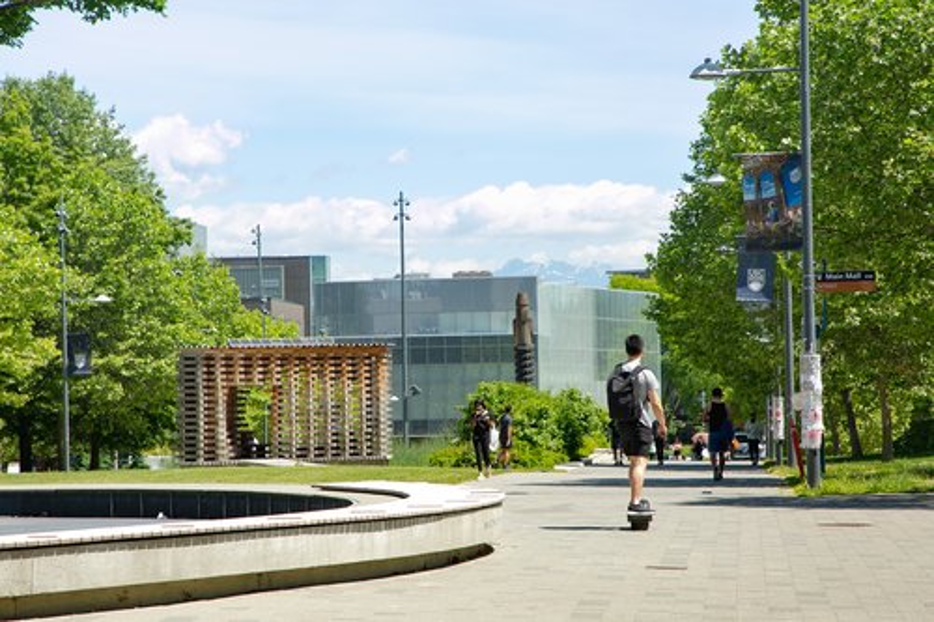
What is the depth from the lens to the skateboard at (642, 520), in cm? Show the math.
Opposite edges: (626, 518), (653, 518)
True span across the line of sight ≈ 25.3 cm
Apparent span = 653 - 626 = 27 px
Focal length ≈ 2010 px
Distance = focal length * true span / apparent span = 2010 * 25.3 / 27 = 1883.4 cm
